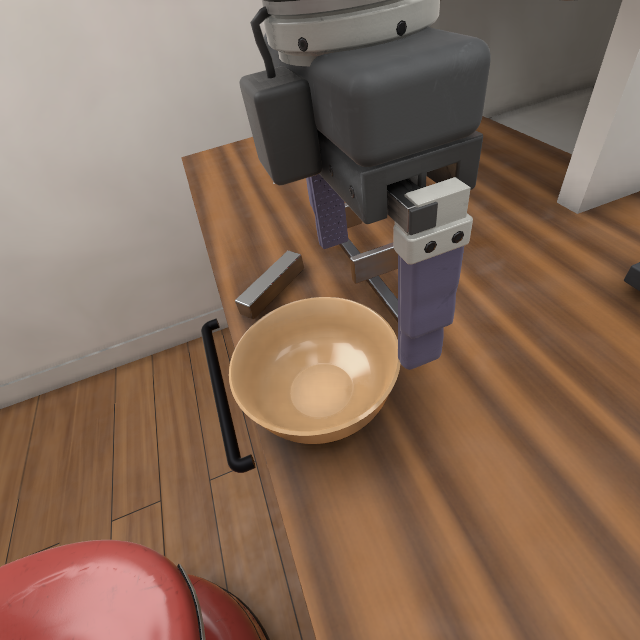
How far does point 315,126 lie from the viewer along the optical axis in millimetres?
150

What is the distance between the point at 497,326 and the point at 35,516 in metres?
1.260

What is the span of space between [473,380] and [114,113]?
998mm

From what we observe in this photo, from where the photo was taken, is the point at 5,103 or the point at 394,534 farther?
the point at 5,103

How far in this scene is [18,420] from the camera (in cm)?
126.3

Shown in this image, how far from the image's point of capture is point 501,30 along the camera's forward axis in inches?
37.65

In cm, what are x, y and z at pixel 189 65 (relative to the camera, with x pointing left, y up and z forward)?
(30.2, 58.8, 88.9)

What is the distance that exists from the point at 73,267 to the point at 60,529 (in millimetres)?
699

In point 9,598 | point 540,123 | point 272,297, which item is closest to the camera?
point 272,297

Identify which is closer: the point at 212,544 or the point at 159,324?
the point at 212,544

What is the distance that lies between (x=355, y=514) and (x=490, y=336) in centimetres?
18.5

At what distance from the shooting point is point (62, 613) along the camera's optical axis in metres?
0.478

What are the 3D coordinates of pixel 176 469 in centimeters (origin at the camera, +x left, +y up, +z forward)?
(39.7, -41.3, 106.4)

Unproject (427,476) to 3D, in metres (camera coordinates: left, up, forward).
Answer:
(-0.072, -0.104, 0.257)

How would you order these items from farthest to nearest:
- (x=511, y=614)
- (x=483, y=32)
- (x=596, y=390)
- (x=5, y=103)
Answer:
1. (x=483, y=32)
2. (x=5, y=103)
3. (x=596, y=390)
4. (x=511, y=614)

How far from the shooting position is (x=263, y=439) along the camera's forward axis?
0.960 ft

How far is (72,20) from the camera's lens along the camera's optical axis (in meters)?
0.775

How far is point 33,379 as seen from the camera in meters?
1.278

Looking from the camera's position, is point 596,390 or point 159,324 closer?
point 596,390

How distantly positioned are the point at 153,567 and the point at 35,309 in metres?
0.955

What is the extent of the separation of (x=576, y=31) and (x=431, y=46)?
1316 mm

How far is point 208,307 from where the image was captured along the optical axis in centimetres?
135.0

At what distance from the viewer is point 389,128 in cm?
11.8
